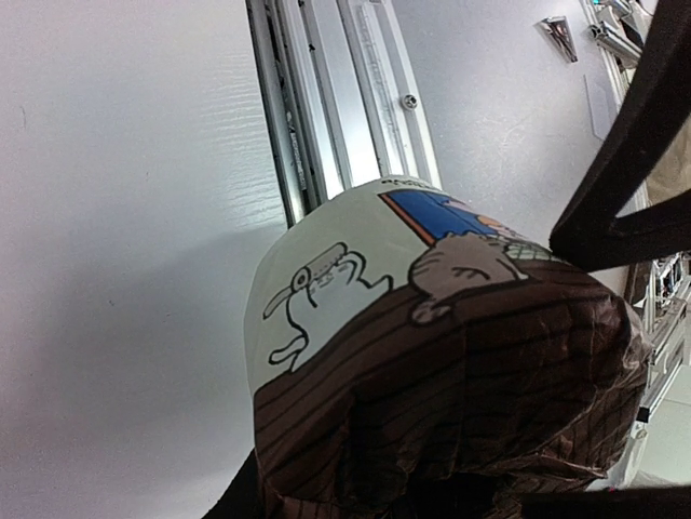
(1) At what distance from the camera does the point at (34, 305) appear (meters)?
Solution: 0.154
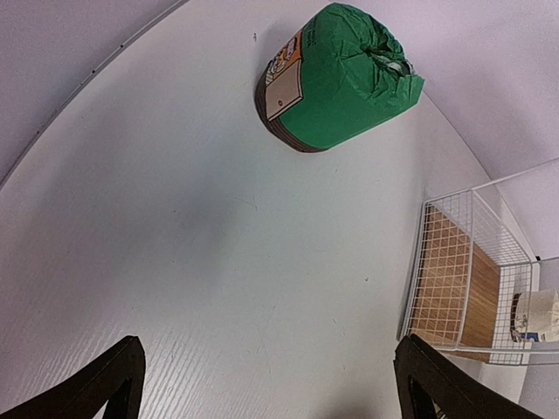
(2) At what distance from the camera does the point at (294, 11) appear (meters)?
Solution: 0.360
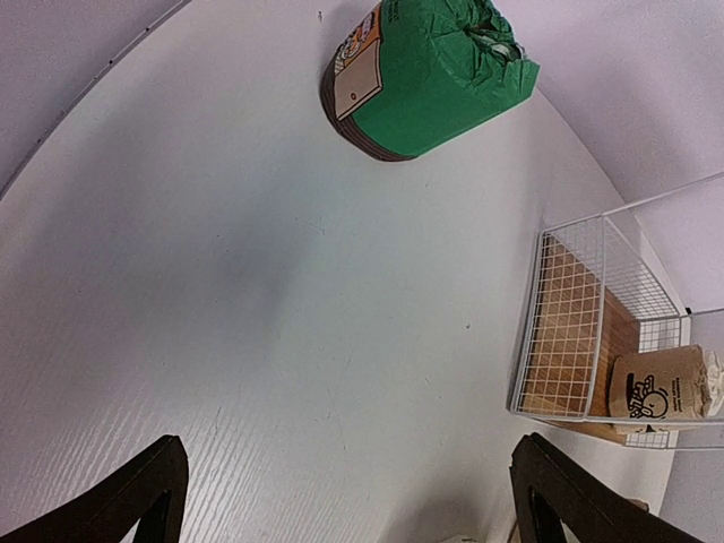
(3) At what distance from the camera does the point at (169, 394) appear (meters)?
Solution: 0.199
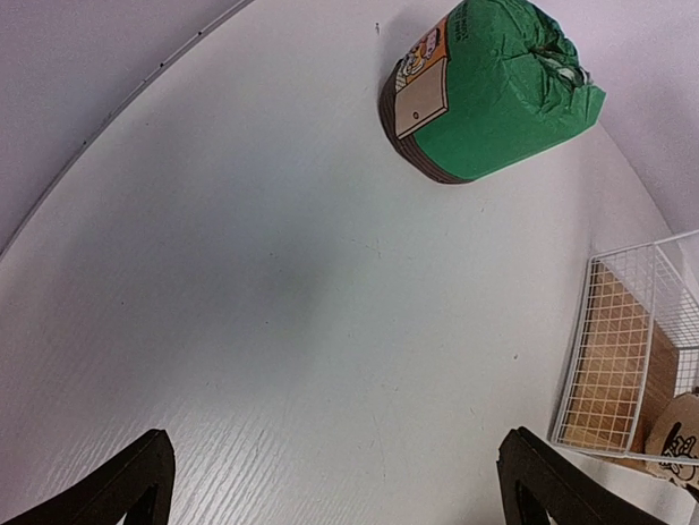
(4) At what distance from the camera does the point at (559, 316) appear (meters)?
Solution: 0.324
